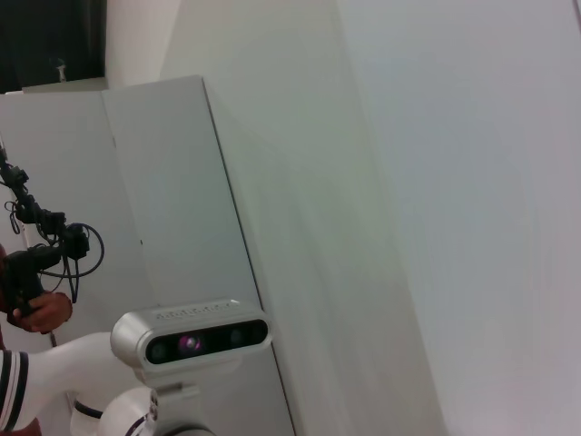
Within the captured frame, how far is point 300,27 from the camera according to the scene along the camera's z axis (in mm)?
1221

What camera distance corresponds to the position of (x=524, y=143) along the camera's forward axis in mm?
548

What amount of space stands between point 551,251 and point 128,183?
1.604 metres

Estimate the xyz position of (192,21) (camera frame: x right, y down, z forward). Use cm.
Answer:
(-36.1, -69.2, 193.2)

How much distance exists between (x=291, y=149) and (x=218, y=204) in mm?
643

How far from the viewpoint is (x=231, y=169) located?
192.7 centimetres

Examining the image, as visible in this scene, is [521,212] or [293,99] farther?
[293,99]

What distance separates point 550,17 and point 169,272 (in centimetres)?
165.0

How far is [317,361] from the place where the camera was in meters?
1.623

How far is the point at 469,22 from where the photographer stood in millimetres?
581

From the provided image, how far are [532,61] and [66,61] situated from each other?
4325 millimetres

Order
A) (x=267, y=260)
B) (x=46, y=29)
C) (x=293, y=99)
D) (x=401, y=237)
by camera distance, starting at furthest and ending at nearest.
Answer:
(x=46, y=29), (x=267, y=260), (x=293, y=99), (x=401, y=237)

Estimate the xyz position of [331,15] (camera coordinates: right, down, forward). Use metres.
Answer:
(0.070, -0.402, 1.090)

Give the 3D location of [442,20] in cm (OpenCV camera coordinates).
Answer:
(16.3, -22.2, 61.7)

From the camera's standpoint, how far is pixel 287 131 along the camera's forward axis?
1421 millimetres

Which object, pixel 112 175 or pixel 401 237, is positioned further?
pixel 112 175

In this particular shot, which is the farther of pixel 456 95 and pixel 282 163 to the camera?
pixel 282 163

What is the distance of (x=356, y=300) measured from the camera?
4.225 ft

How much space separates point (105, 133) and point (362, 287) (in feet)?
3.666

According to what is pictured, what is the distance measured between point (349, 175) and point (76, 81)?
3694mm

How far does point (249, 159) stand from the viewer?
1744 mm

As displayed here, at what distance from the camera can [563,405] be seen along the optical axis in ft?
1.911

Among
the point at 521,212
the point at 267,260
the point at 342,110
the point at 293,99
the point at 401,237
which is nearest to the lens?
the point at 521,212
